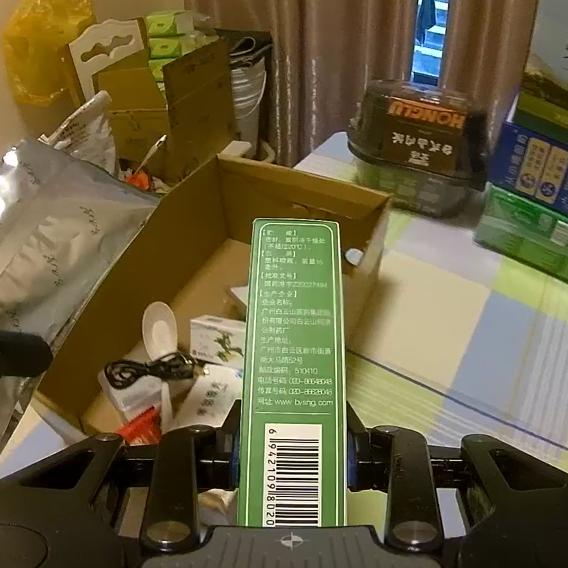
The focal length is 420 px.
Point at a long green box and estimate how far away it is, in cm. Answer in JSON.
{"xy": [294, 348], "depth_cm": 11.3}
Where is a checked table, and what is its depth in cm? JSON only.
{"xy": [545, 361], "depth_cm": 42.3}
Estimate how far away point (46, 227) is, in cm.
16.2
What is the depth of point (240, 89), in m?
1.364
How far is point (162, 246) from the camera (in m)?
0.433
